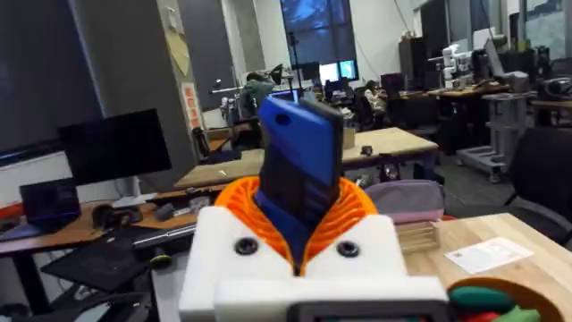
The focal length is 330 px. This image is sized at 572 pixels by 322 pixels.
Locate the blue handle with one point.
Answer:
[299, 162]

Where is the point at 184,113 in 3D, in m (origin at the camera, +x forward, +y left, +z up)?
(2.886, 0.930, 0.381)

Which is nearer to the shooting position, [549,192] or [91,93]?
[549,192]

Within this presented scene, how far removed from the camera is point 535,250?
0.722m

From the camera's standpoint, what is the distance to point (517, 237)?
78.6 cm

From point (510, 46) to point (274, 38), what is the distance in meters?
3.938

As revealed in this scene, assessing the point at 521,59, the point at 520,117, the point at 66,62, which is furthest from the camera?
the point at 521,59

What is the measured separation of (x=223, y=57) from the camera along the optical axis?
5.795 m

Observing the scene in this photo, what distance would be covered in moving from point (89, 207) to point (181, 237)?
1.904 meters

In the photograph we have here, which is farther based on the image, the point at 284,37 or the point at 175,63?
the point at 284,37

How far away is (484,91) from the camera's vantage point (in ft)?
12.743

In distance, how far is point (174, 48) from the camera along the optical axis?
288.0 centimetres

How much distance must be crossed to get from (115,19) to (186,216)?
7.052 ft

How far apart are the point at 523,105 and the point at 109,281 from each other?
3837 millimetres

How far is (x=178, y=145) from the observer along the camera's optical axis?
2.903 metres

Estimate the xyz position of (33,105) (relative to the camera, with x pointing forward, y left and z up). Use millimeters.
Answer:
(2239, 1757, 351)

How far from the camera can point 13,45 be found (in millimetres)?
2175

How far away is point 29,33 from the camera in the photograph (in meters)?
2.311
